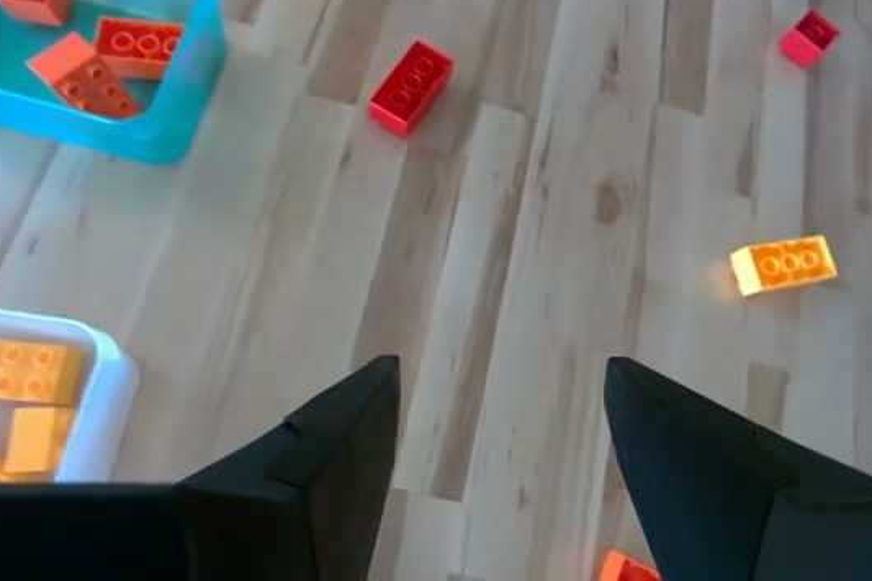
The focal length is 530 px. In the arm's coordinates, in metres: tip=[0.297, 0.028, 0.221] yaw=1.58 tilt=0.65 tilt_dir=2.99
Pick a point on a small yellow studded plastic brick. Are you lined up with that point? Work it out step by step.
Small yellow studded plastic brick: pixel (792, 262)
Going straight down, the gripper lands at: (435, 430)
Gap right in the image: about 0.251 m
Gap up in the image: about 0.115 m
Image right, in the arm's axes = (cos(yaw), sin(yaw)) = (cos(1.58), sin(1.58)) = (-0.009, 1.000)
Image up, in the arm's axes = (-sin(yaw), cos(yaw)) = (-1.000, -0.009)
Move = gap right * image right + gap up * image up = 0.251 * (-0.009, 1.000) + 0.115 * (-1.000, -0.009) = (-0.117, 0.250) m
Target = tip + move = (0.297, 0.028) + (-0.117, 0.250) = (0.180, 0.278) m
Length of the move = sqrt((-0.117)^2 + 0.250^2) = 0.276 m
Lined up (within 0.02 m)? 0.276 >= 0.02, so no
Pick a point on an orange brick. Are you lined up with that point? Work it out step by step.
Orange brick: pixel (69, 66)
Going straight down, the gripper lands at: (435, 430)
Gap right in the image: about -0.215 m
Gap up in the image: about 0.194 m
Image right, in the arm's axes = (cos(yaw), sin(yaw)) = (cos(1.58), sin(1.58)) = (-0.009, 1.000)
Image up, in the arm's axes = (-sin(yaw), cos(yaw)) = (-1.000, -0.009)
Move = gap right * image right + gap up * image up = -0.215 * (-0.009, 1.000) + 0.194 * (-1.000, -0.009) = (-0.192, -0.217) m
Target = tip + move = (0.297, 0.028) + (-0.192, -0.217) = (0.105, -0.189) m
Length of the move = sqrt((-0.192)^2 + (-0.217)^2) = 0.290 m
Lined up (within 0.02 m)? 0.290 >= 0.02, so no
